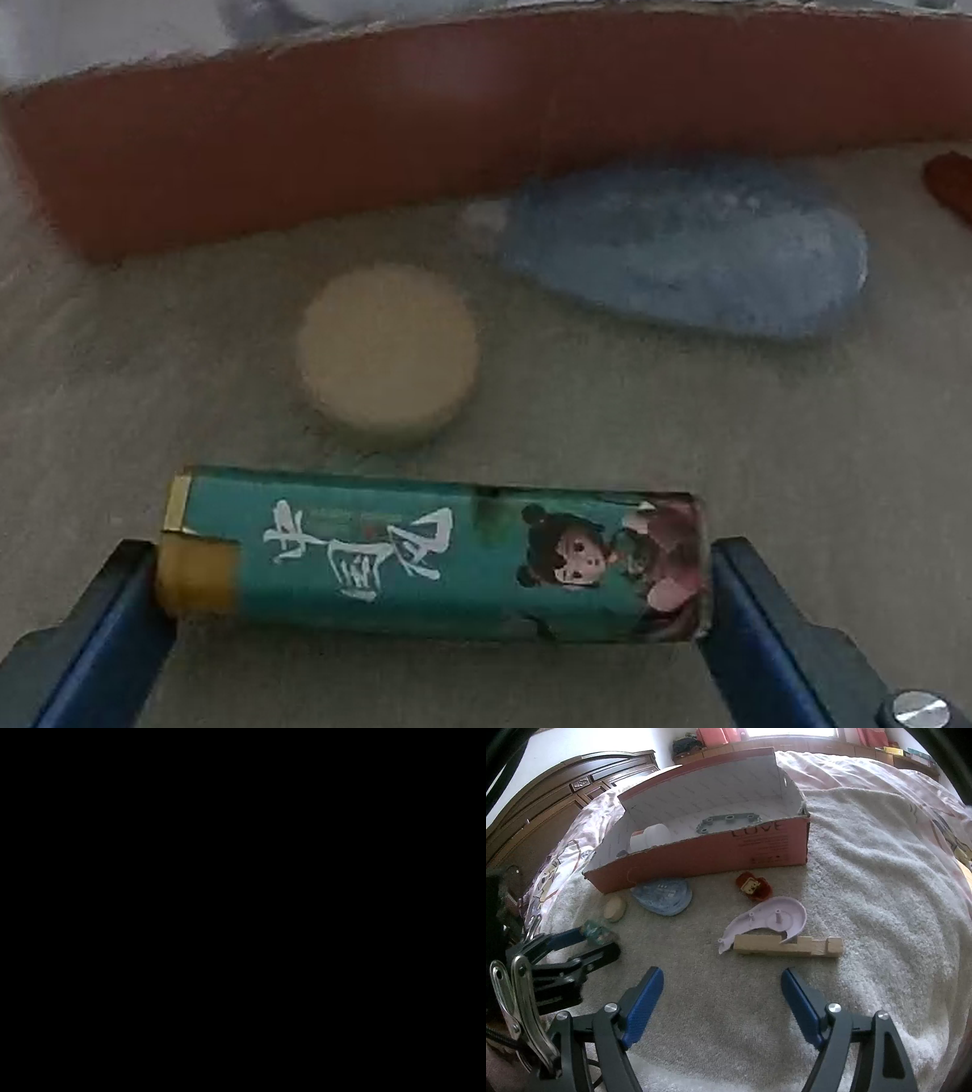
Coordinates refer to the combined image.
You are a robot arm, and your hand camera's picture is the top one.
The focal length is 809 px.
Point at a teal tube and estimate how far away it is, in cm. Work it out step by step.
Position in the image: (437, 569)
Edge pixels: (431, 637), (441, 483)
Size in the image = sqrt((441 - 431)^2 + (637 - 483)^2) = 154 px
Physical size ≈ 2.2 cm
Distance = focal length * physical size / size in the image = 809 * 2.2 / 154 = 11.6 cm
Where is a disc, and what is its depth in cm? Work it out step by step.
Position in the image: (391, 349)
Edge pixels: (373, 264), (404, 448)
Size in the image = sqrt((404 - 373)^2 + (448 - 264)^2) = 187 px
Physical size ≈ 3.2 cm
Distance = focal length * physical size / size in the image = 809 * 3.2 / 187 = 13.8 cm
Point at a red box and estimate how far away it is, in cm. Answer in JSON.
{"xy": [543, 136], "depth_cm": 15.2}
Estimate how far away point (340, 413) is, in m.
0.131
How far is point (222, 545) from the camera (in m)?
0.107
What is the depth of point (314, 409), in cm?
14.1
